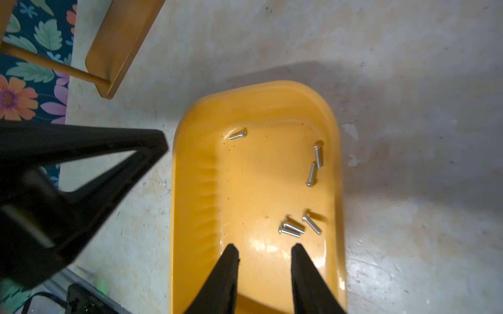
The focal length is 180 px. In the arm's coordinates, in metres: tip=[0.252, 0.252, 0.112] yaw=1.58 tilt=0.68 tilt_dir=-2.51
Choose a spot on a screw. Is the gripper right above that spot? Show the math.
Screw: pixel (306, 218)
Going straight down, the gripper lands at: (296, 212)
Offset right in the image: about 0.010 m
Offset up in the image: about -0.004 m
Image right, in the arm's axes = (cos(yaw), sin(yaw)) = (cos(1.58), sin(1.58)) = (-0.009, 1.000)
Image up, in the arm's axes = (-sin(yaw), cos(yaw)) = (-1.000, -0.009)
Move = offset right * image right + offset up * image up = 0.010 * (-0.009, 1.000) + (-0.004) * (-1.000, -0.009) = (0.004, 0.010) m
New position = tip + move = (0.252, 0.252) + (0.004, 0.010) = (0.256, 0.262) m
Length of the move = sqrt(0.004^2 + 0.010^2) = 0.011 m
Lined up (within 0.02 m)? 0.011 < 0.02, so yes
